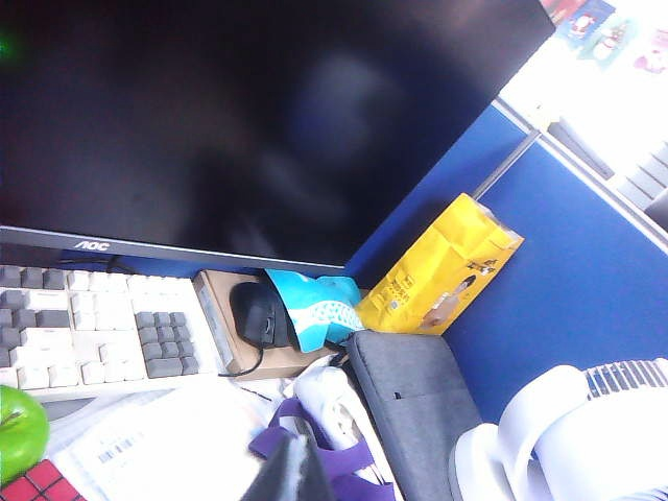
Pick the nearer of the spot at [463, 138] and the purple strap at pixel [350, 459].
purple strap at pixel [350, 459]
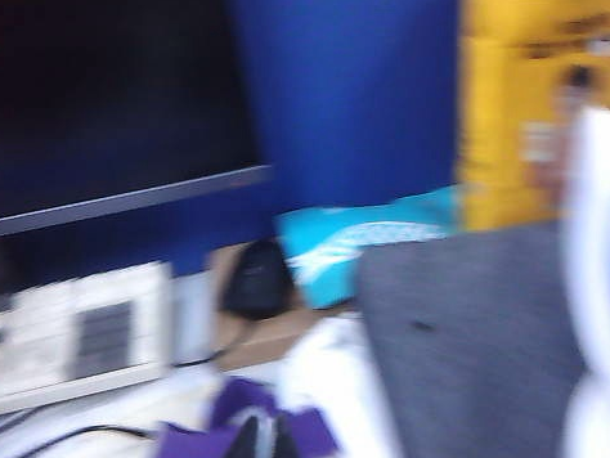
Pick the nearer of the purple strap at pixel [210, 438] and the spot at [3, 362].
purple strap at pixel [210, 438]
